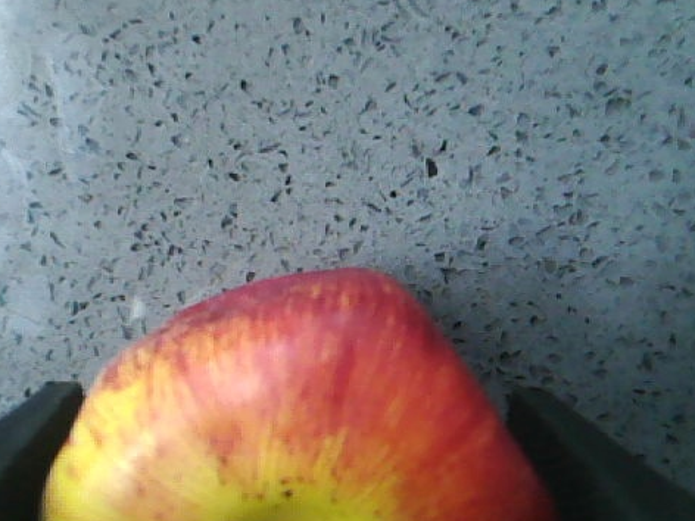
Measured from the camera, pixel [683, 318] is 6 inches away.
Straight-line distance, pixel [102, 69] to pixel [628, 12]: 4 inches.
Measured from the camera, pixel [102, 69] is 6 inches away.
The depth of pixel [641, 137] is 6 inches.
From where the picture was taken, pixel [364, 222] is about 6 inches away.
